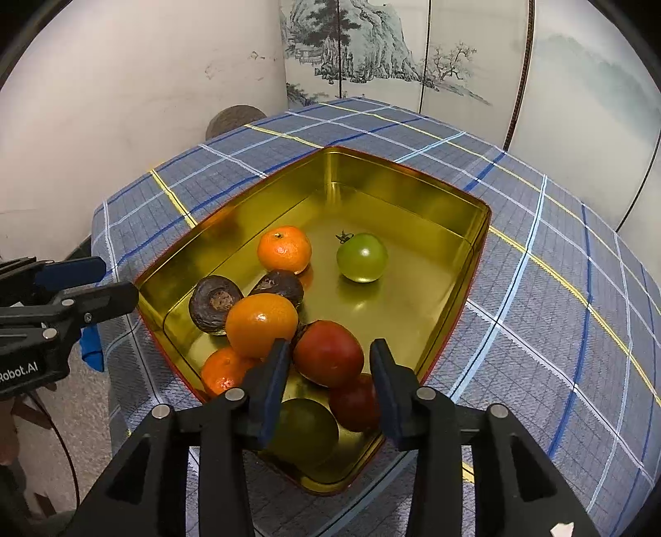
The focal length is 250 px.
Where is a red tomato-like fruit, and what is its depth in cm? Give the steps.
Location: (329, 357)
Endpoints: (300, 337), (359, 374)
Size in pixels = sqrt((359 - 300)^2 + (374 - 337)^2) = 70 px
Actual size: about 3.4 cm
Distance = focal length * actual size / size in pixels = 250 * 3.4 / 70 = 12.1 cm
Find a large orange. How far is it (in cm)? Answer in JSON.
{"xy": [258, 319], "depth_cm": 12.3}
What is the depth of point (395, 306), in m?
0.180
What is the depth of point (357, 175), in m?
0.250
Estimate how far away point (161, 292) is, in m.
0.161
